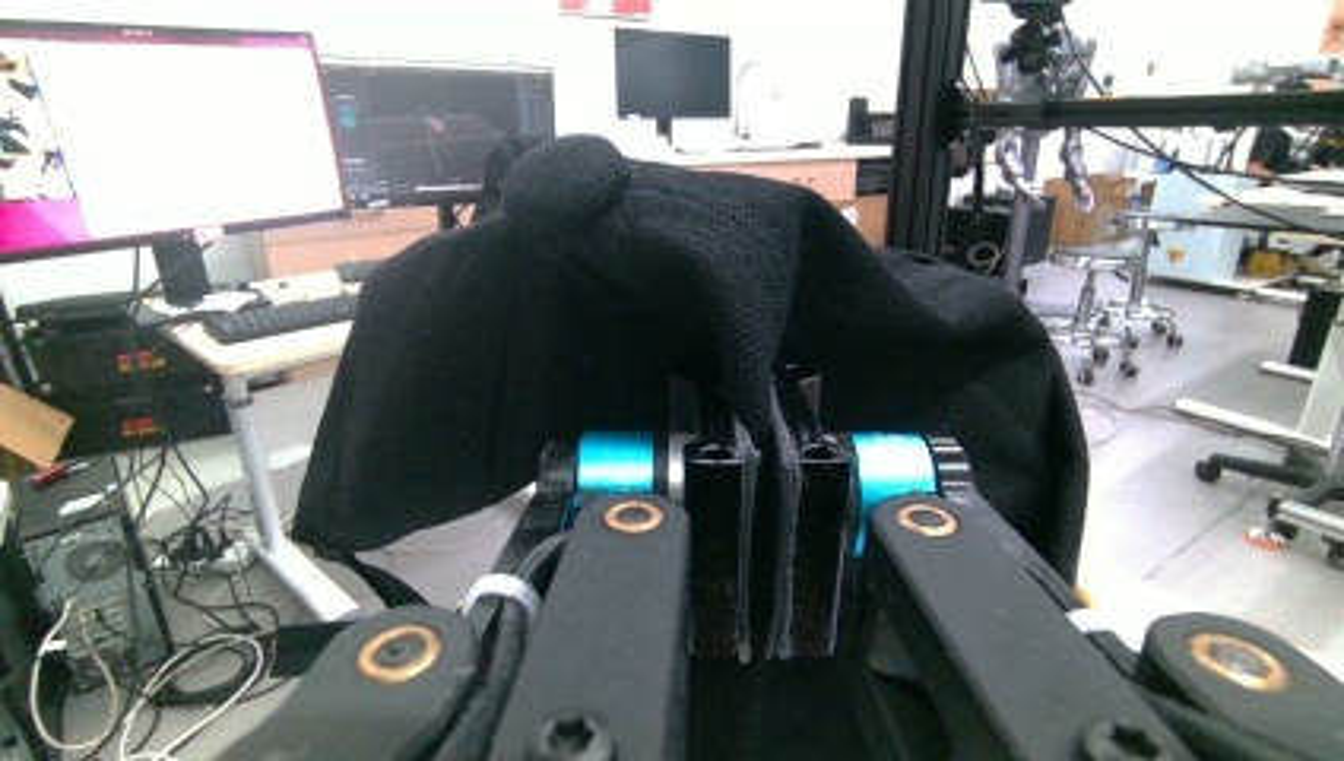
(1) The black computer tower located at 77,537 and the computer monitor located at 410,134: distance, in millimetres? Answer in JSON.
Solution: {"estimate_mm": 1021}
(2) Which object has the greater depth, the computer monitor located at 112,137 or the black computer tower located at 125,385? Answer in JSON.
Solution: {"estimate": "black computer tower"}
